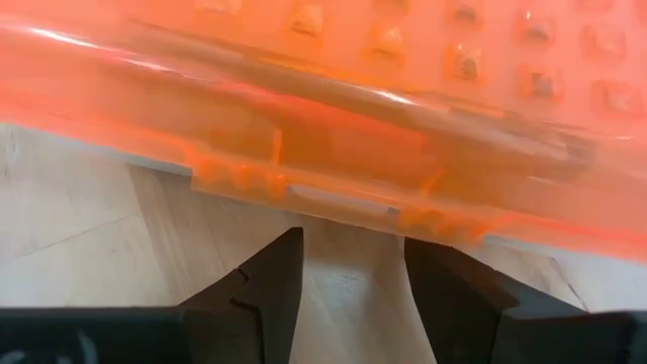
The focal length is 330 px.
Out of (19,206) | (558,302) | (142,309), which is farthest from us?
(19,206)

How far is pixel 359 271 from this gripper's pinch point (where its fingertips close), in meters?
0.015

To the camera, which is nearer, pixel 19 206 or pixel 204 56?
pixel 204 56

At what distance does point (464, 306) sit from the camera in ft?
0.229

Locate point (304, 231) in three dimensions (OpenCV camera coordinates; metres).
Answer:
(-0.008, 0.017, 0.120)

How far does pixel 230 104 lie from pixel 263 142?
0.034ft

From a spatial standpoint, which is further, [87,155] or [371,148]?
[87,155]

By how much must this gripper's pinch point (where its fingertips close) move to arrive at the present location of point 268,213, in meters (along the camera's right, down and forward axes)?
(-0.031, -0.008, 0.011)

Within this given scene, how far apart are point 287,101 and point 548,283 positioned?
0.120 m

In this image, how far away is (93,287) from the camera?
0.104 meters

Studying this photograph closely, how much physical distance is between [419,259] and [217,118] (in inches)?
2.56

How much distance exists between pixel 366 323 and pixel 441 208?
0.054 meters

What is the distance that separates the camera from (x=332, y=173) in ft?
0.254

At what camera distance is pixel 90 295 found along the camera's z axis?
0.103 metres

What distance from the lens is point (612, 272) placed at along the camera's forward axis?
127 mm

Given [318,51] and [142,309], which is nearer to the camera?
[142,309]

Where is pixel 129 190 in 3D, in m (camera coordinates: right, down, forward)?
(-0.070, 0.002, 0.116)

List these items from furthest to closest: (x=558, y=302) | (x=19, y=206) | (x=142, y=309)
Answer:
(x=19, y=206) → (x=558, y=302) → (x=142, y=309)

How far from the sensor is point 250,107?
0.223 feet

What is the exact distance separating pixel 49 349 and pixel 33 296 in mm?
89

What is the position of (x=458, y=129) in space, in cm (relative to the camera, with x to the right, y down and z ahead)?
(2.7, -1.1, 6.6)

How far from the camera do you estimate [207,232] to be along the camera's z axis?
0.377 ft

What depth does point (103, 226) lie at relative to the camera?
4.36 inches

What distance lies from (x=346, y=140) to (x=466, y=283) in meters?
0.040

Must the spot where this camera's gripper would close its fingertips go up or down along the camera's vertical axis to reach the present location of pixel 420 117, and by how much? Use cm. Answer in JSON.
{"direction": "up", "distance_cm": 3.2}

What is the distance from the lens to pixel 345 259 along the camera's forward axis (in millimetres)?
118

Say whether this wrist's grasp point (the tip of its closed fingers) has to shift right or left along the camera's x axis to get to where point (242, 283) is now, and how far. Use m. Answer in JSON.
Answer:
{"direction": "left", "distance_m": 0.028}
